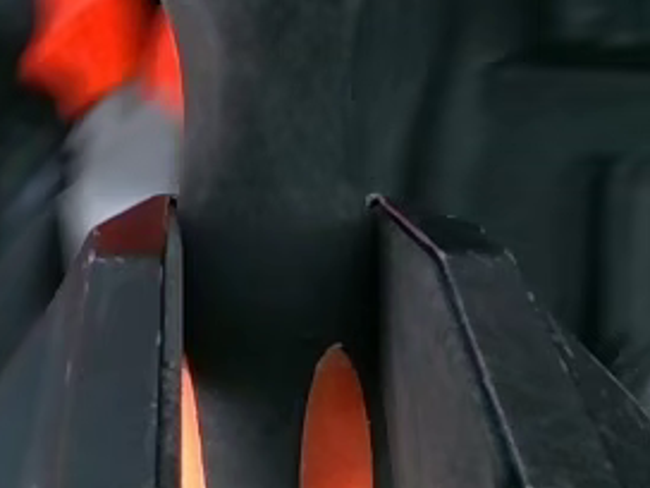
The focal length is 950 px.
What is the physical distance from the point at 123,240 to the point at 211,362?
1.6 cm

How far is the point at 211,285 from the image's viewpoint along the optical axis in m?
0.091

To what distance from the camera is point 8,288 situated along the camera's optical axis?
0.528ft

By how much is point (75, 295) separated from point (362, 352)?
0.098ft

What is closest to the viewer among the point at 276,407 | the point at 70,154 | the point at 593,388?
the point at 593,388

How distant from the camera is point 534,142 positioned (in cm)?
15.8

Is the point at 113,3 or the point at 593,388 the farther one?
the point at 113,3

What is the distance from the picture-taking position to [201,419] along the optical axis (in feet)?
0.309

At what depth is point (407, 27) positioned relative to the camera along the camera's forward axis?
0.159 metres

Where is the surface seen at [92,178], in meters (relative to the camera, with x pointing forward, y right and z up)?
(0.161, -0.040, 0.011)

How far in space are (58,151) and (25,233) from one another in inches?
0.61

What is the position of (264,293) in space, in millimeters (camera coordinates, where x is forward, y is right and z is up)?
(90, -6, -5)

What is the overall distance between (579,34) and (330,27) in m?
0.083

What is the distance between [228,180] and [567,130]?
85 mm

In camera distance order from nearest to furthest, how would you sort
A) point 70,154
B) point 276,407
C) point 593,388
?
point 593,388 < point 276,407 < point 70,154

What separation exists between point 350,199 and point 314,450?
2.4cm

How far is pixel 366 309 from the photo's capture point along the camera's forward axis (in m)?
0.093

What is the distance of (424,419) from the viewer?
0.079m

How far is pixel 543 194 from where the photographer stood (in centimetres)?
15.7

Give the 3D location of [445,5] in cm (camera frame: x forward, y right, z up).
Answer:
(15.9, 2.0, 4.0)

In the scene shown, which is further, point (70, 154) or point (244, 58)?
point (70, 154)

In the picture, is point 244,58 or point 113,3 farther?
point 113,3

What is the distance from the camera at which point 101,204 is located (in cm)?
16.0
